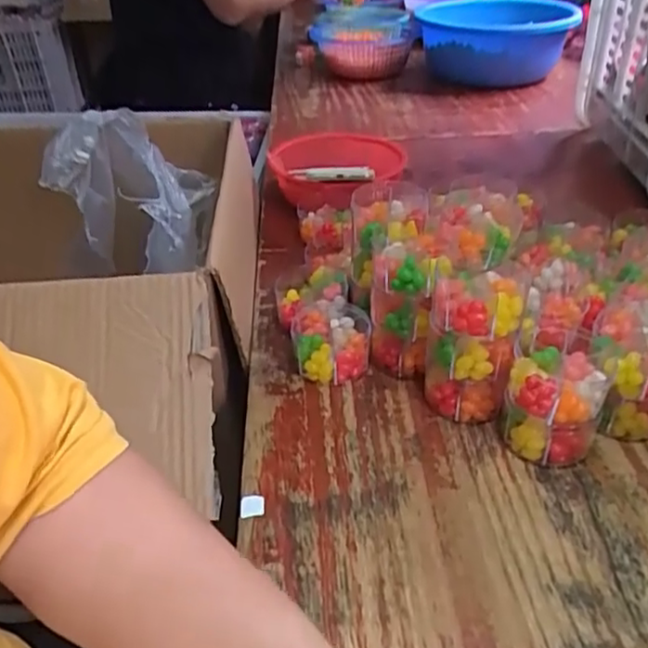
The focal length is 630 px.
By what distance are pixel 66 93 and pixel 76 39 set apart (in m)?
0.140

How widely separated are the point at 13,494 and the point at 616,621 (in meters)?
0.326

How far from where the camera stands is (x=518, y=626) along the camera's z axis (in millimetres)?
358

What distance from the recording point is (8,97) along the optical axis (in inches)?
58.92

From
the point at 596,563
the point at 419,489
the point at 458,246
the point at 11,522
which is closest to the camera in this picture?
the point at 11,522

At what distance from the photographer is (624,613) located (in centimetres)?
36.1

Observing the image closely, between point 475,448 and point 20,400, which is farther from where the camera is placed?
point 475,448

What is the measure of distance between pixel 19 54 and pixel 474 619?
1545 millimetres

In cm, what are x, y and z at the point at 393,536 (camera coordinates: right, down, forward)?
(4.5, 13.7, 40.6)

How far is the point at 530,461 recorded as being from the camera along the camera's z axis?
1.470 ft

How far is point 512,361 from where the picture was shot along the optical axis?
0.445 metres

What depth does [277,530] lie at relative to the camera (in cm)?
41.6

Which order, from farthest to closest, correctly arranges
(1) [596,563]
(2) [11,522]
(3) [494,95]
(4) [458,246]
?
(3) [494,95], (4) [458,246], (1) [596,563], (2) [11,522]

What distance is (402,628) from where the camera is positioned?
0.360 meters

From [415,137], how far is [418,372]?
493 millimetres

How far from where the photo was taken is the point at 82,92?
5.147 ft

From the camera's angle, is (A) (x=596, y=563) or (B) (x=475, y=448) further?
(B) (x=475, y=448)

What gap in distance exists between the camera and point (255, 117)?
104.3 centimetres

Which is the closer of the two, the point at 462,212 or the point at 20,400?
the point at 20,400

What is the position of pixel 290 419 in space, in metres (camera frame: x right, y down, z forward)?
(-0.027, 0.075, 0.495)

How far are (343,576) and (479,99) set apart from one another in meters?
0.778

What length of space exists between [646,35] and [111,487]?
65.8 cm

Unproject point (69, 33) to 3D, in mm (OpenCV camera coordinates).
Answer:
(-582, -662, 1438)
